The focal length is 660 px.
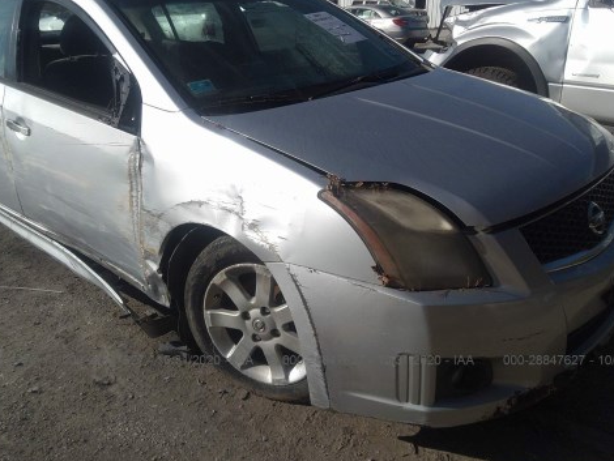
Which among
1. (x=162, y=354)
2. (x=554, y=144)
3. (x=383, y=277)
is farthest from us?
(x=162, y=354)

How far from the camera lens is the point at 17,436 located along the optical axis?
2.49 m

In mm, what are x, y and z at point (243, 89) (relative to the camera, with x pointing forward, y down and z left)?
(2781, -597, 268)

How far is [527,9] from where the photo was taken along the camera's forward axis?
522cm

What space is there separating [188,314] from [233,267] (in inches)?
15.6

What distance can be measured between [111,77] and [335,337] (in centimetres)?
155

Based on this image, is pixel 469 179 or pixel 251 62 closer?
pixel 469 179

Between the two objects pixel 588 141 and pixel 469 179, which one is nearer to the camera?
pixel 469 179

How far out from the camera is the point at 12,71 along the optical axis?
3417 millimetres

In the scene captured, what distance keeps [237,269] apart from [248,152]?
1.45ft

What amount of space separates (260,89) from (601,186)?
4.57ft

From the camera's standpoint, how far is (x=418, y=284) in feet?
6.59

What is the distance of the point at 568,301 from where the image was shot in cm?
215

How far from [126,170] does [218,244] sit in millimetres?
554

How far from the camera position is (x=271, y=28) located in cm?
335

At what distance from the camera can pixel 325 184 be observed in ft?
6.92

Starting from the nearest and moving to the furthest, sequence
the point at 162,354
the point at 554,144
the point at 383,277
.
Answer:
the point at 383,277, the point at 554,144, the point at 162,354

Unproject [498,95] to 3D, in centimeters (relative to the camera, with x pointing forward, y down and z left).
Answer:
(309, -62, -88)

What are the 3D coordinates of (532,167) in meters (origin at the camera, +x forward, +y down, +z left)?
(2.31, -0.22, -0.77)

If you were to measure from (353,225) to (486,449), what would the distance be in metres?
0.99

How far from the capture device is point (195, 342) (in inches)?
113

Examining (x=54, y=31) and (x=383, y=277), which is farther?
(x=54, y=31)

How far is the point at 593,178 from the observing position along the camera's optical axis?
8.05 ft
